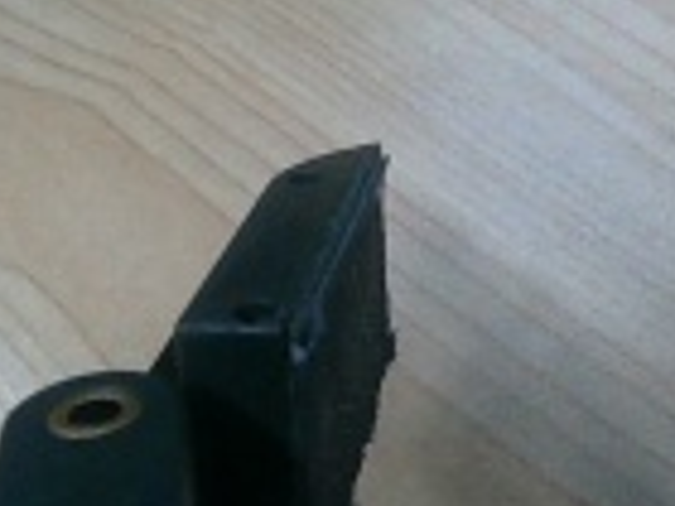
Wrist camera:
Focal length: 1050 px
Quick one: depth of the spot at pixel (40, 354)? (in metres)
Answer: Its depth is about 0.134 metres.
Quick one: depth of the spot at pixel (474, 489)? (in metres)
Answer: Its depth is about 0.116 metres.
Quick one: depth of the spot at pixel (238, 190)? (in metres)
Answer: Its depth is about 0.139 metres.
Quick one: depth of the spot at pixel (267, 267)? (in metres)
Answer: Its depth is about 0.078 metres.
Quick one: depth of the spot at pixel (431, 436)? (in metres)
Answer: Its depth is about 0.120 metres.
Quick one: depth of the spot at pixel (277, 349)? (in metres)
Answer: Its depth is about 0.070 metres.
